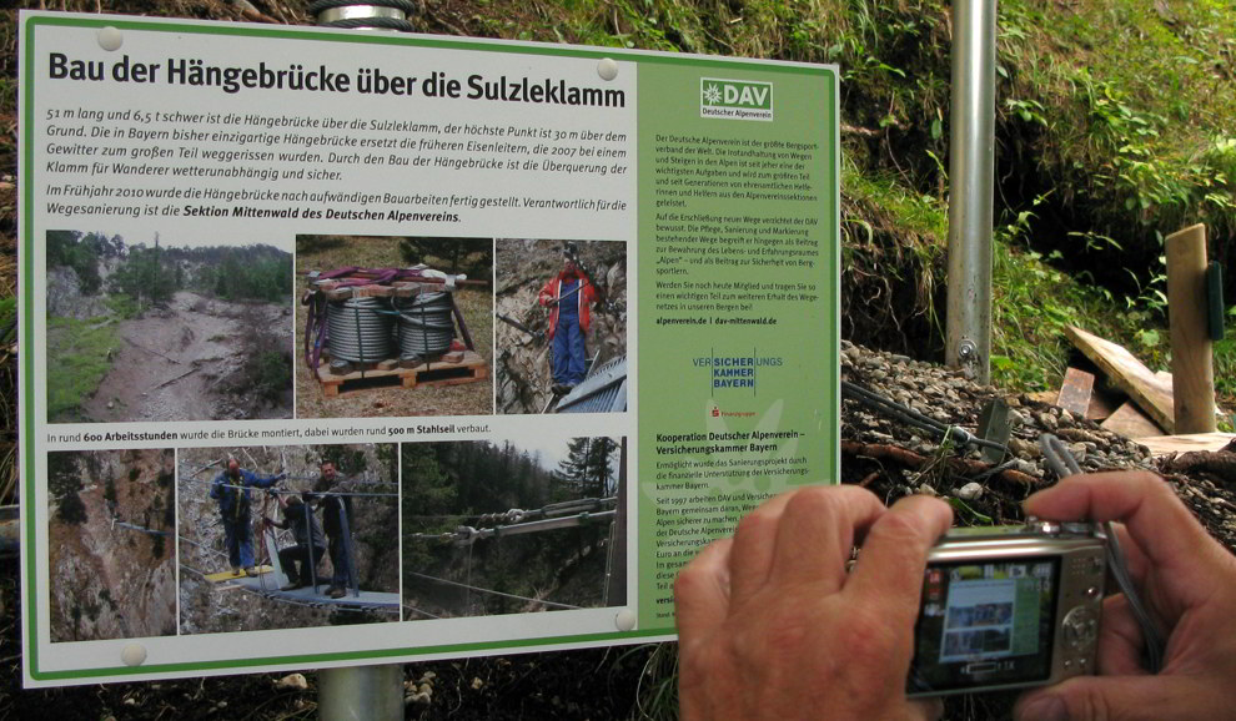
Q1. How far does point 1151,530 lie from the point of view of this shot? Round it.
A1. Approximately 23 inches.

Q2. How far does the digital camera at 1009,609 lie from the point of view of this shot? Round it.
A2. Approximately 23 inches.

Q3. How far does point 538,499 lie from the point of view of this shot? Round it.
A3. Approximately 30 inches.

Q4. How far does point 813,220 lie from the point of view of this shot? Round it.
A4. Approximately 32 inches.

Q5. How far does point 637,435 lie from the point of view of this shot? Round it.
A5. Approximately 30 inches.

